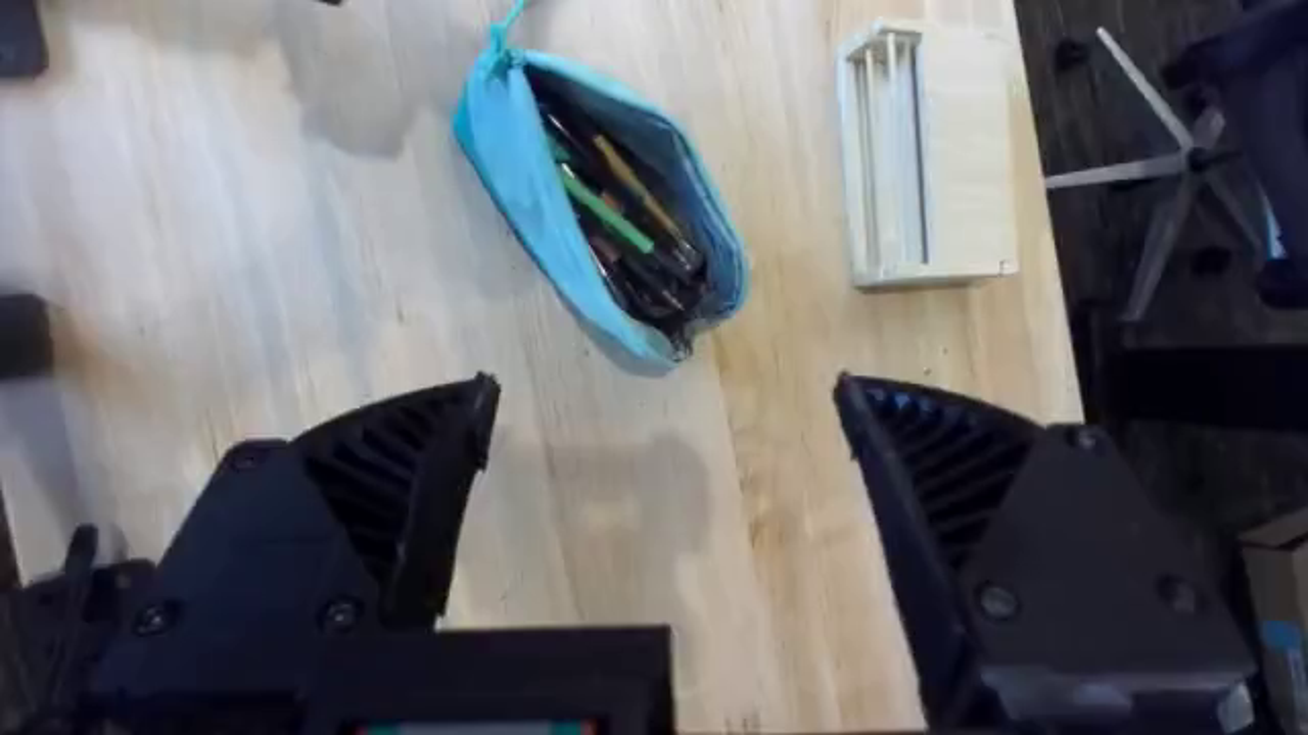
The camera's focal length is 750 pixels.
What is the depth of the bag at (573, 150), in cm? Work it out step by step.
True size ≈ 22.3 cm
Endpoints: (491, 43), (709, 327)
Size in the image = sqrt((709 - 491)^2 + (327 - 43)^2) = 358 px
Depth = focal length * true size / size in the image = 750 * 22.3 / 358 = 46.7 cm
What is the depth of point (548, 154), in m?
0.455
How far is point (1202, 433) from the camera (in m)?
1.901
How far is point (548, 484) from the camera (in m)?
0.523
